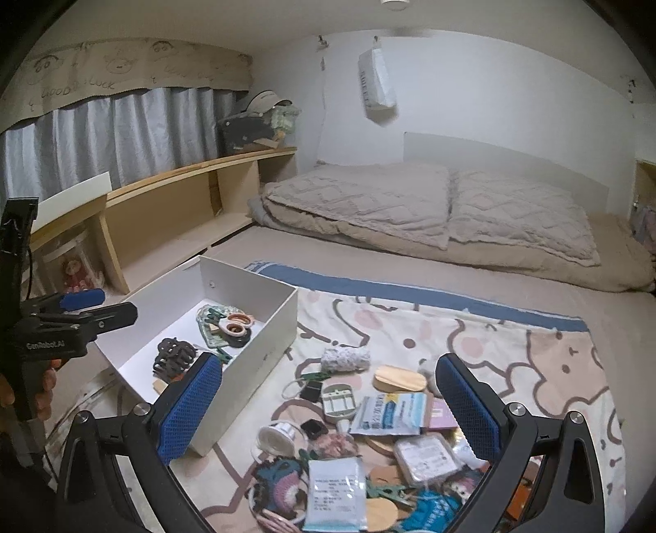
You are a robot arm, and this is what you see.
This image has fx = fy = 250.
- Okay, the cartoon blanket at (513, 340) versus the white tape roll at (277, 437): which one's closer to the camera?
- The white tape roll
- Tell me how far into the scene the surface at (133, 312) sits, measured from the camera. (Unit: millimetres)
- 156 mm
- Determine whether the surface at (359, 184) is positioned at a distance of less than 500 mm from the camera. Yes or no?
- No
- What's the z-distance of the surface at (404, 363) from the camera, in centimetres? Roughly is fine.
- 41 cm
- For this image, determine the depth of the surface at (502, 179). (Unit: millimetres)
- 774 mm
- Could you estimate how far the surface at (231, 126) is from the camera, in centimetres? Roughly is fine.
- 101 cm
